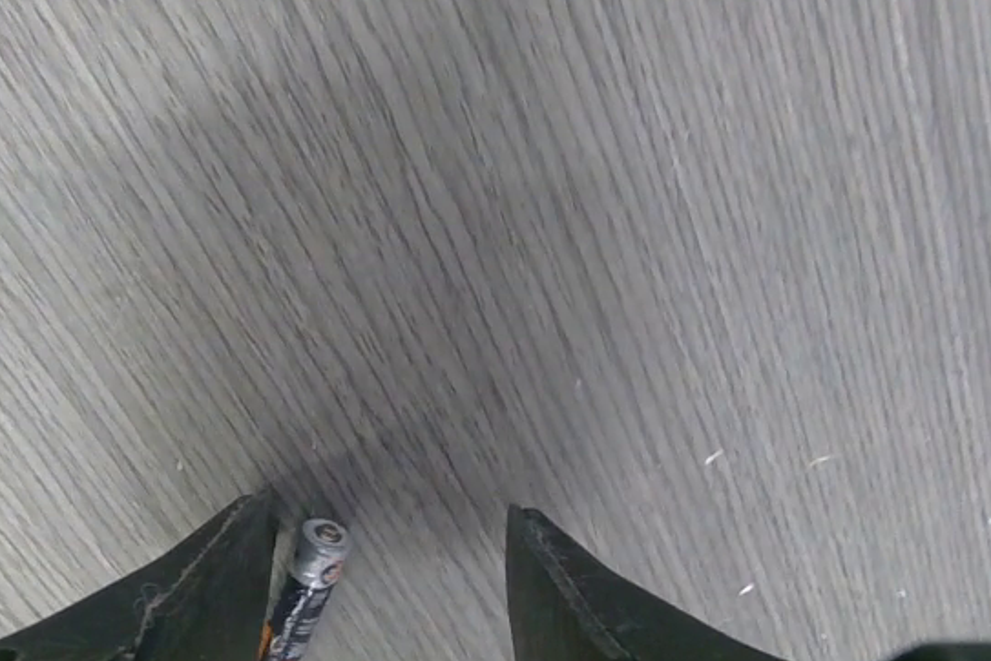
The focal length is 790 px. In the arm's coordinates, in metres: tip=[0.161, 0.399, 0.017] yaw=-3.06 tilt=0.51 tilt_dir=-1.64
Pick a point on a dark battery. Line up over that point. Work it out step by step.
Dark battery: at (314, 574)
Where the gripper would land: (384, 508)
Error right in the image ≈ -0.014 m
Error up in the image ≈ -0.010 m
Image right, in the arm's axes = (cos(yaw), sin(yaw)) = (cos(-3.06), sin(-3.06)) = (-0.997, -0.082)
Image up, in the arm's axes = (-sin(yaw), cos(yaw)) = (0.082, -0.997)
Move = error right × image right + error up × image up = -0.014 × (-0.997, -0.082) + (-0.010) × (0.082, -0.997) = (0.013, 0.011) m
Goal = tip + move = (0.161, 0.399) + (0.013, 0.011) = (0.174, 0.410) m
Distance to move = √(0.013² + 0.011²) = 0.017 m
Already lined up (within 0.02 m)? 0.017 < 0.02, so yes
